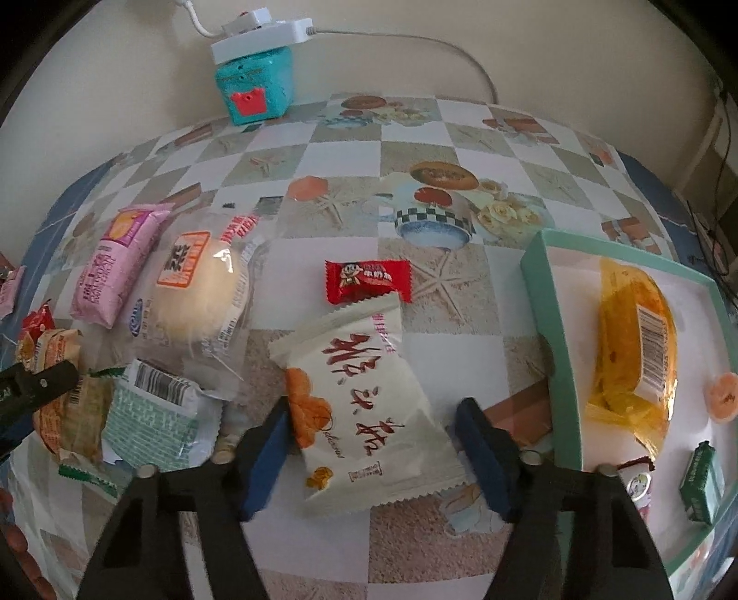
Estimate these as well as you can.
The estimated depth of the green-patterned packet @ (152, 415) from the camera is 93 mm.
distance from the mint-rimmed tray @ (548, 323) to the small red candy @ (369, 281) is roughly 92 mm
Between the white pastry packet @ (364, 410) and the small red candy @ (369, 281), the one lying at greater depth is the small red candy.
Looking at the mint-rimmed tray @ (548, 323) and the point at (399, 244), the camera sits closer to the mint-rimmed tray @ (548, 323).
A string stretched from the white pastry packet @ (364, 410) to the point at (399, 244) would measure 101 mm.
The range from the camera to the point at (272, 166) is 201 mm.
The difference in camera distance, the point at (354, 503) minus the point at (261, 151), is -123 mm.
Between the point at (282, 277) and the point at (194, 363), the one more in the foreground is the point at (194, 363).
